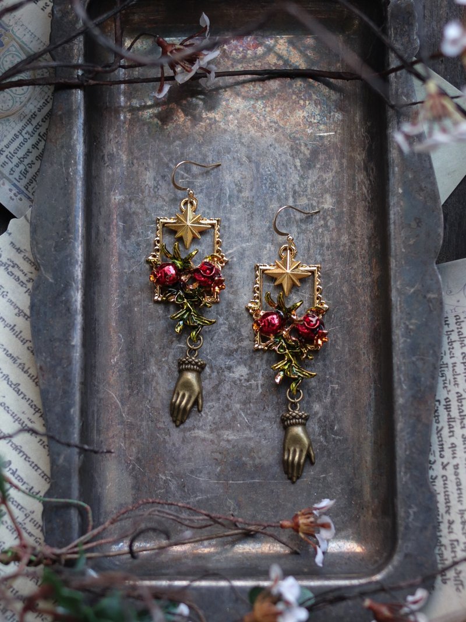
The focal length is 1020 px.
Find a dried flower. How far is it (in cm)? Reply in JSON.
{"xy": [187, 60], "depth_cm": 30.8}
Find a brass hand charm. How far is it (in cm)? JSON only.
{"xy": [187, 389], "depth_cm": 30.6}
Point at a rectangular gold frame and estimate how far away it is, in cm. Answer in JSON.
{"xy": [260, 291], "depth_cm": 31.3}
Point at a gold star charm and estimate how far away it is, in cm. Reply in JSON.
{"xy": [288, 272], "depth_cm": 31.1}
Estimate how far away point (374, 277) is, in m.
0.311
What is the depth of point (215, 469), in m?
0.306
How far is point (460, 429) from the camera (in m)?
0.300
